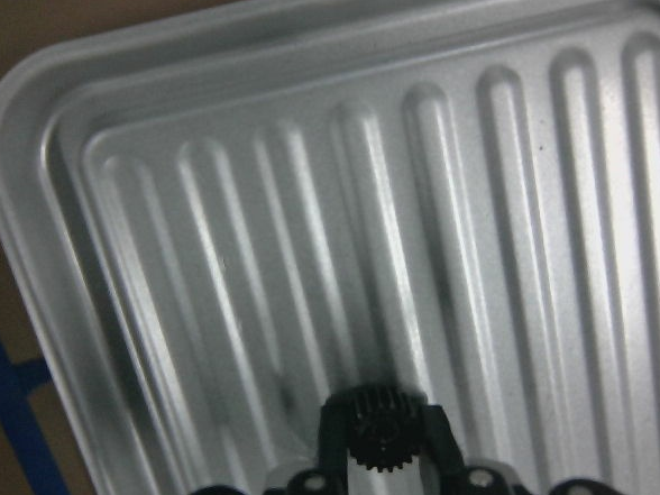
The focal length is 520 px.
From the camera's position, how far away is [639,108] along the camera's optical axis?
14.2 centimetres

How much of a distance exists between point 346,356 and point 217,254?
4.7cm

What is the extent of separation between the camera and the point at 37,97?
0.13 metres

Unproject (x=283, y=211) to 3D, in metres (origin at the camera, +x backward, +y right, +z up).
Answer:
(-0.143, -0.013, 0.010)

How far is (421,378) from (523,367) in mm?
31

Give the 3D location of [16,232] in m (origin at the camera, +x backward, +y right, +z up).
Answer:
(-0.131, -0.077, 0.004)

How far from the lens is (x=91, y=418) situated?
0.475ft

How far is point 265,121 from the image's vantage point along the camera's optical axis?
0.14 m

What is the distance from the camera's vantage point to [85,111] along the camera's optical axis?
0.439ft

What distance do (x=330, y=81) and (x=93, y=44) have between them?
58mm

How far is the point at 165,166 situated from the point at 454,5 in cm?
8.6

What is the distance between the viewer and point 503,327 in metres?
0.15

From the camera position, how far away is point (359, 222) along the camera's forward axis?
0.474ft

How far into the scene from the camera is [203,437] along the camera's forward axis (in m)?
0.15

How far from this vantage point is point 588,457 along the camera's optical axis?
0.16m

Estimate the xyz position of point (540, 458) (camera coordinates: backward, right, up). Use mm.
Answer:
(-163, 66, -67)

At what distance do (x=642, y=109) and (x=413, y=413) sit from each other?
4.18 inches

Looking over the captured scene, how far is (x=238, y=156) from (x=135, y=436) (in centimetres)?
8.6
